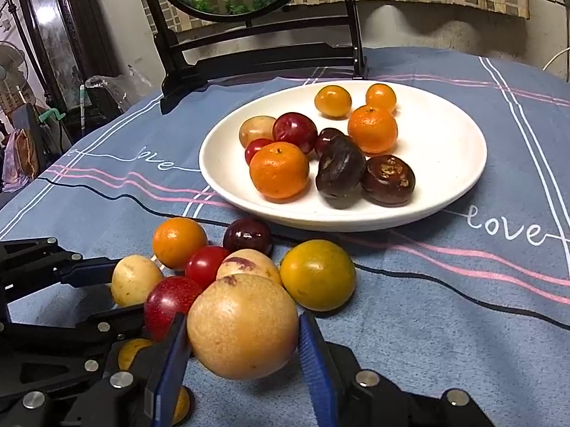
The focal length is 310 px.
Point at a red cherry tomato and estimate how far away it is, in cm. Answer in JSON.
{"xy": [203, 265], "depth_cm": 18.7}
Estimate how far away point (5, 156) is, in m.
1.656
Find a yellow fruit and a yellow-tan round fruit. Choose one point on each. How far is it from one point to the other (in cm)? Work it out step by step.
Yellow fruit: pixel (316, 270), depth ≈ 15.5 cm
Yellow-tan round fruit: pixel (243, 322), depth ≈ 10.4 cm
Offset in the image plane ≈ 3.9 cm
Depth offset = 15.5 - 10.4 = 5.1 cm
Total distance = √(offset in the image plane² + depth offset²) = √(3.9² + 5.1²) = 6.4 cm
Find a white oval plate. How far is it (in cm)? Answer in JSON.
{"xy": [440, 142], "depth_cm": 23.8}
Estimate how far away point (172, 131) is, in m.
0.424
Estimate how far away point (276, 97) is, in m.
0.341
